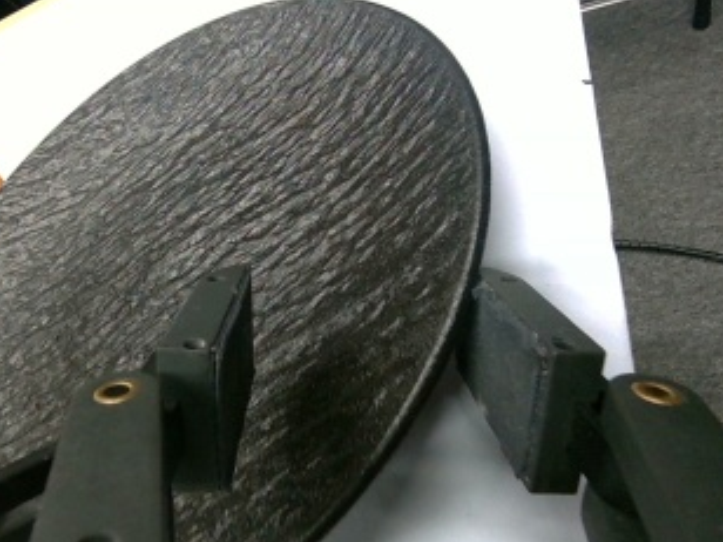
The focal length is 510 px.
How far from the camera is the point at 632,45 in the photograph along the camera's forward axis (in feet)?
3.231

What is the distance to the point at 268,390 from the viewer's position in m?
0.103

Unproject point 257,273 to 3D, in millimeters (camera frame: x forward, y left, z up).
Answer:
(135, 28, -1)

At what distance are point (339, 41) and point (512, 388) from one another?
0.124 metres

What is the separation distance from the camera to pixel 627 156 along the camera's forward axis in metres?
0.871

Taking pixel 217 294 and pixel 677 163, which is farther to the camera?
pixel 677 163

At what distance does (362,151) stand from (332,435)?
7.6 cm

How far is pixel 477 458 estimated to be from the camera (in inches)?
4.07

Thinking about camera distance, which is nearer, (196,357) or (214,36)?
(196,357)

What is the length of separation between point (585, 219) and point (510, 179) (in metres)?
0.022

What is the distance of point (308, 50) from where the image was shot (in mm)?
165

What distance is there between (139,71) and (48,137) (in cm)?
5.1

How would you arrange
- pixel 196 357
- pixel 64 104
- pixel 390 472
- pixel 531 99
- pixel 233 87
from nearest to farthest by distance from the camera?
1. pixel 196 357
2. pixel 390 472
3. pixel 531 99
4. pixel 233 87
5. pixel 64 104

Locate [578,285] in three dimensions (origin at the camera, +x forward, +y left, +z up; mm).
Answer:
(116, -47, -3)

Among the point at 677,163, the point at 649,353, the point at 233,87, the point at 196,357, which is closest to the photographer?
the point at 196,357

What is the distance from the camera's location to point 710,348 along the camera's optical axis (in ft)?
2.262

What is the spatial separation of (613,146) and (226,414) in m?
0.954

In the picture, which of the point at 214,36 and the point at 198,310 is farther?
the point at 214,36

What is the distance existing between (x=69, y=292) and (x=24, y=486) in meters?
0.127

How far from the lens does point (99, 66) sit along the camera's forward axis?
291 millimetres

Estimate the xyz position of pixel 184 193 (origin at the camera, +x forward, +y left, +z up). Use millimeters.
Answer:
(171, 61, 27)

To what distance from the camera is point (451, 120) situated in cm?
12.3

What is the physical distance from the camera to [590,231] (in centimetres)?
12.2
